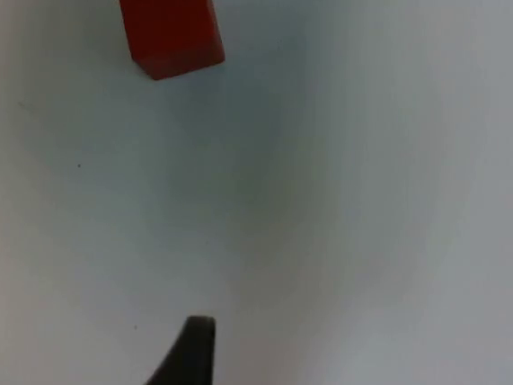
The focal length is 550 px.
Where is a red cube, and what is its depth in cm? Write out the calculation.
Location: (172, 32)
Edges: (126, 31), (214, 11)
Span in pixels = √((214 - 126)² + (31 - 11)²) = 90 px
Actual span ≈ 5.2 cm
Depth = focal length × actual span / span in pixels = 550 × 5.2 / 90 = 31.8 cm
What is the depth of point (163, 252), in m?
0.36
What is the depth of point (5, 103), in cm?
38.2
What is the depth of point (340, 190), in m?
0.35
